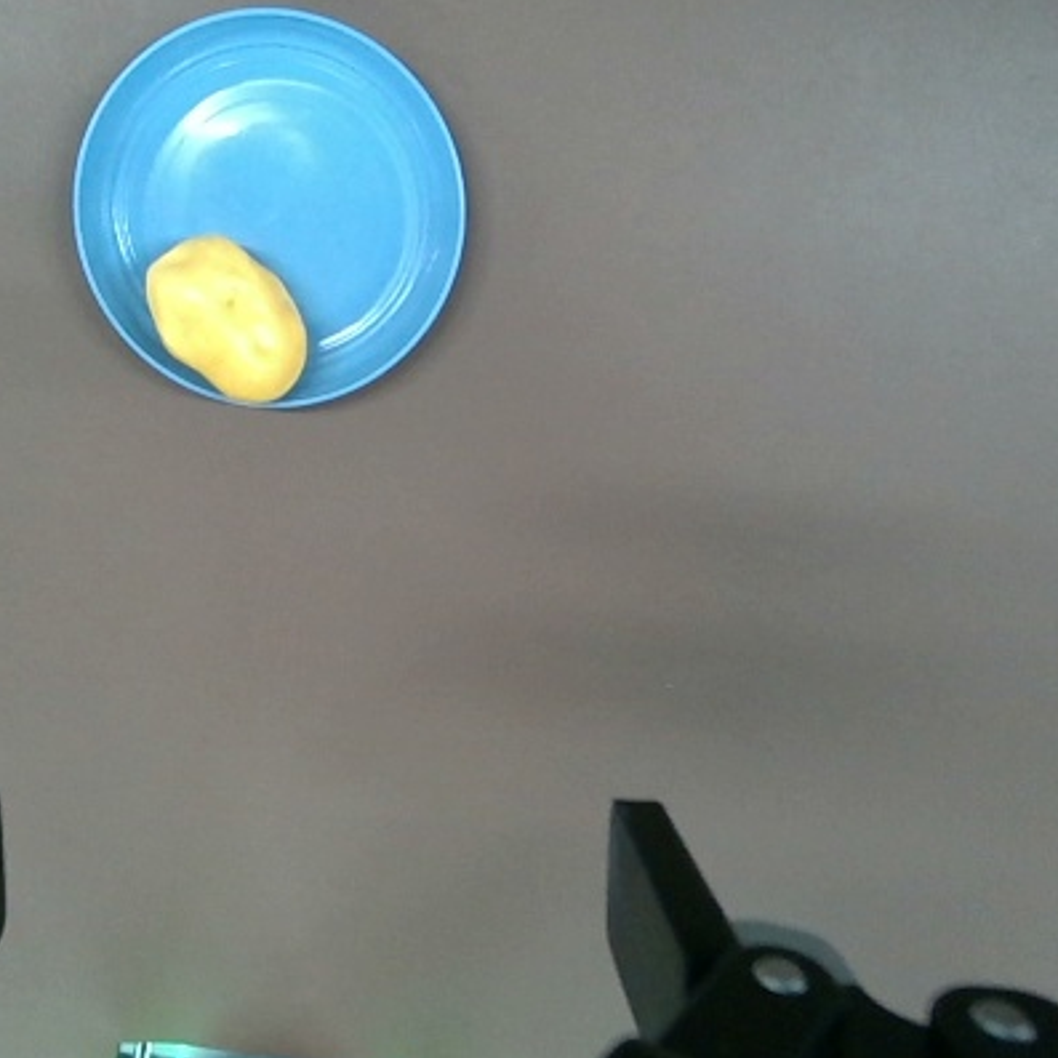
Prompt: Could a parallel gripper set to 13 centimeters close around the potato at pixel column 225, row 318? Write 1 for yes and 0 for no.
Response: 1

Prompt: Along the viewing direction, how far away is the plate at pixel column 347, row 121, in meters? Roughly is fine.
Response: 0.53 meters

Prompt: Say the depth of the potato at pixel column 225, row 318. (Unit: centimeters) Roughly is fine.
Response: 51 centimeters

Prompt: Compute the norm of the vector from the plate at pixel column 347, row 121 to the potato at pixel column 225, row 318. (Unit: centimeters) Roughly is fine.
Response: 12 centimeters

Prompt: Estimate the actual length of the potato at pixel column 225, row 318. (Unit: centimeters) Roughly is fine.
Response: 9 centimeters

